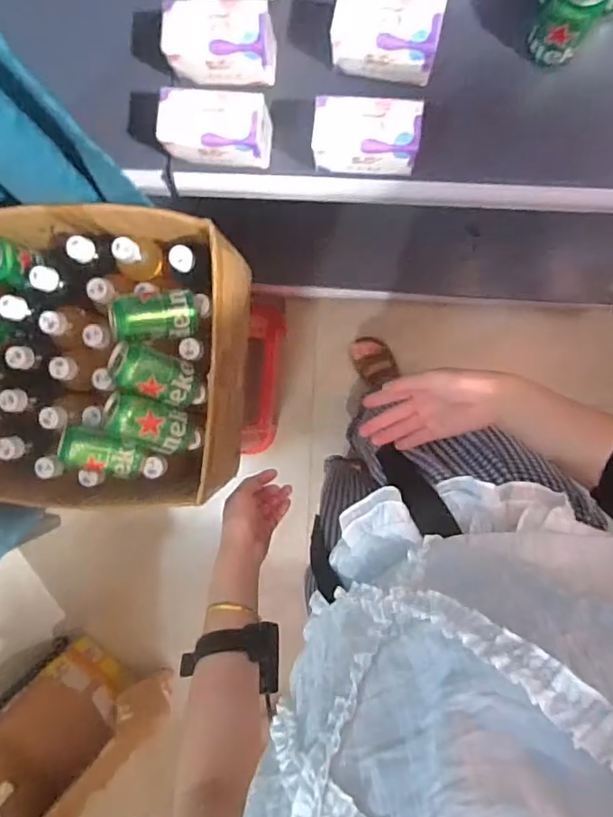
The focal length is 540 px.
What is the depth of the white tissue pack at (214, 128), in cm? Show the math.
Endpoints: (155, 124), (272, 132)
Physical size ≈ 14.8 cm
Size in pixels = √((272 - 155)² + (132 - 124)²) = 117 px
Depth = focal length · physical size / size in pixels = 540 · 14.8 / 117 = 68.3 cm
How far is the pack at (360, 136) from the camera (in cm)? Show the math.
Endpoints: (311, 136), (420, 136)
Physical size ≈ 13.6 cm
Size in pixels = 420 - 311 = 109 px
Depth = focal length · physical size / size in pixels = 540 · 13.6 / 109 = 67.4 cm
